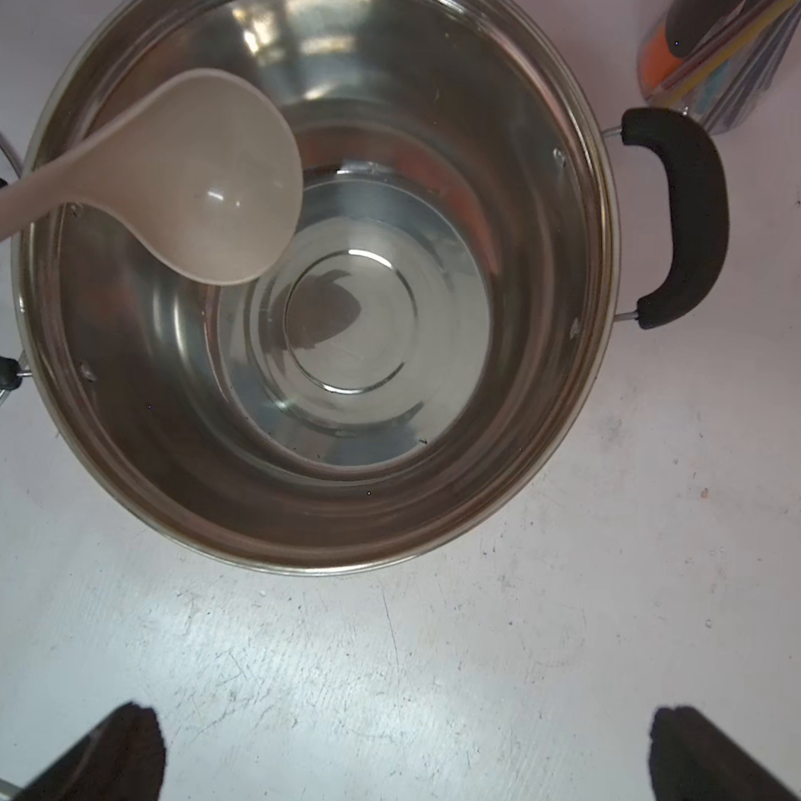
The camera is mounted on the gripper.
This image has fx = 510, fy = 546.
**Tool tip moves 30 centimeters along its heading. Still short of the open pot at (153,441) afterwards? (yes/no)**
no

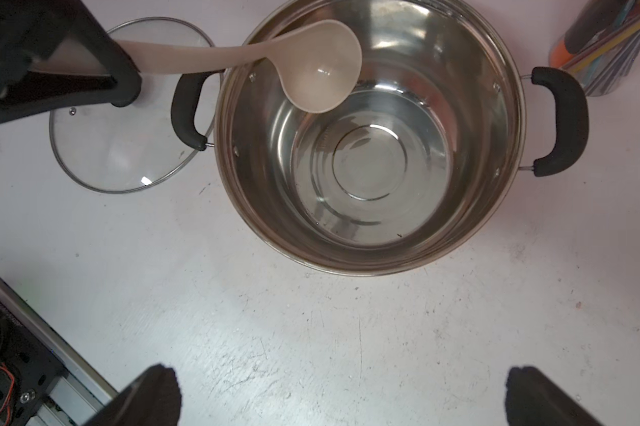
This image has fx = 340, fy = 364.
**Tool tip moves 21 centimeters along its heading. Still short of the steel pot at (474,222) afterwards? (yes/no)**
no

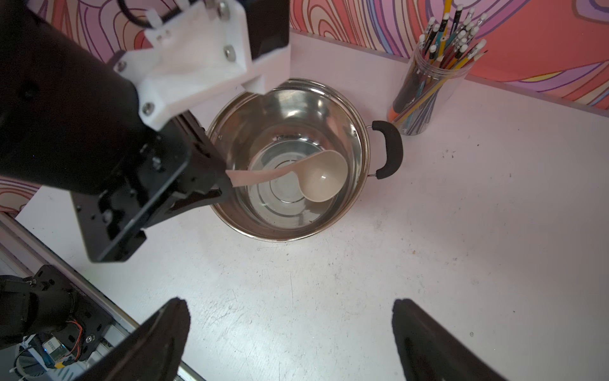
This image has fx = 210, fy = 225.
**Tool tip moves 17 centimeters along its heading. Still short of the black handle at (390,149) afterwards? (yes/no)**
yes

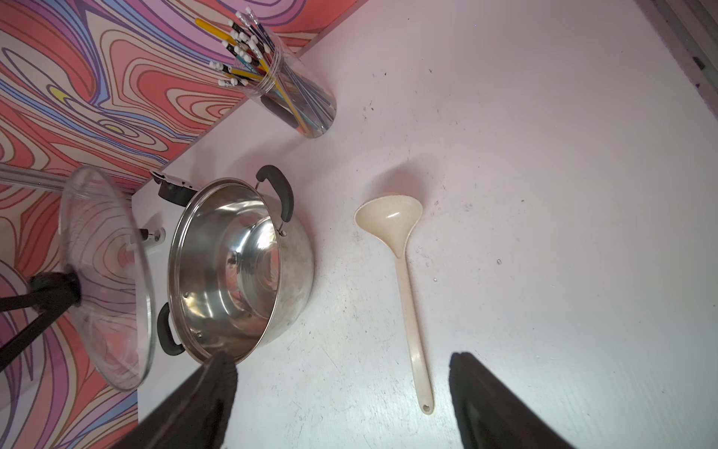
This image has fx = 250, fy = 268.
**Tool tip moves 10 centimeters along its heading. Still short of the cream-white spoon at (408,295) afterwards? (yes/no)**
yes

